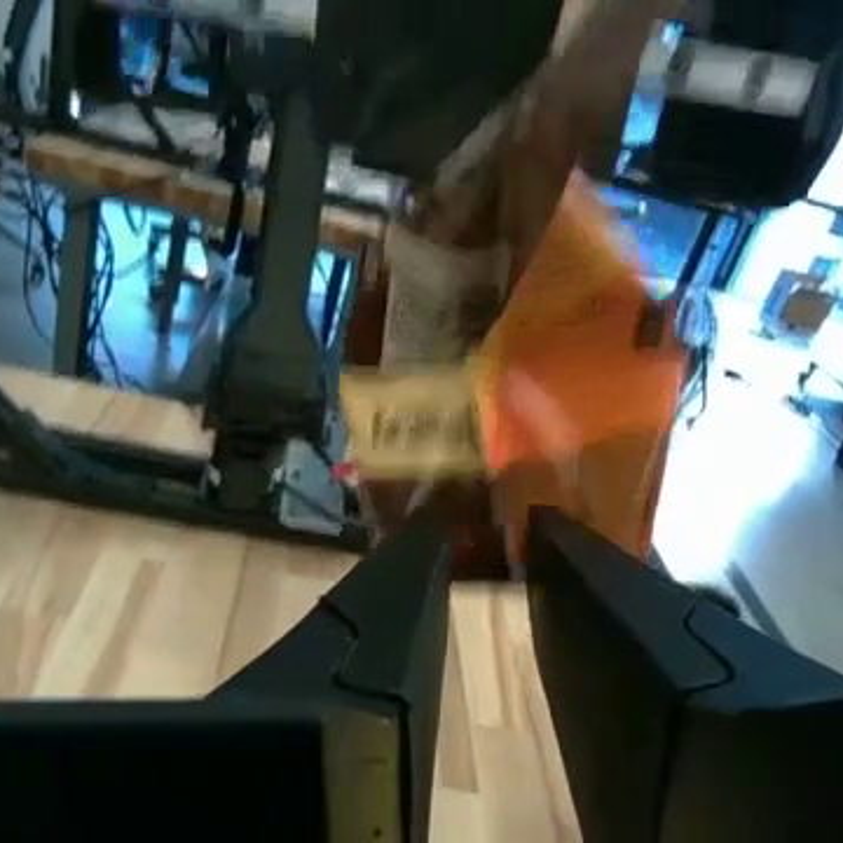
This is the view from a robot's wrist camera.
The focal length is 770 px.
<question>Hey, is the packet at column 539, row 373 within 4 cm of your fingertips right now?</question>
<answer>yes</answer>
